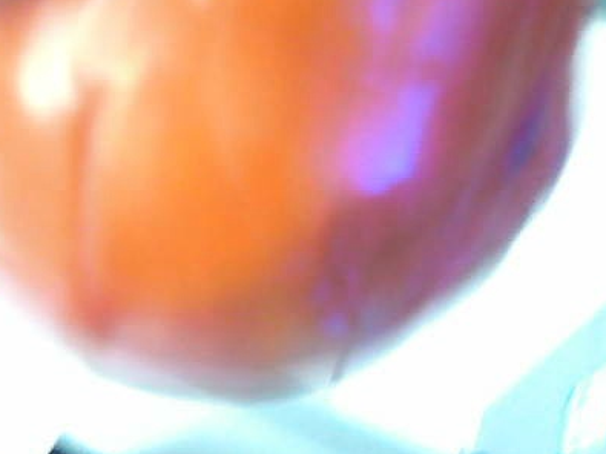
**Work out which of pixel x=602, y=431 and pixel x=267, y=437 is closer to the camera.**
pixel x=602, y=431

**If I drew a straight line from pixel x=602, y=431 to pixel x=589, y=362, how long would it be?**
6 centimeters

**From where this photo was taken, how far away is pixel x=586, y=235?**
74 centimeters

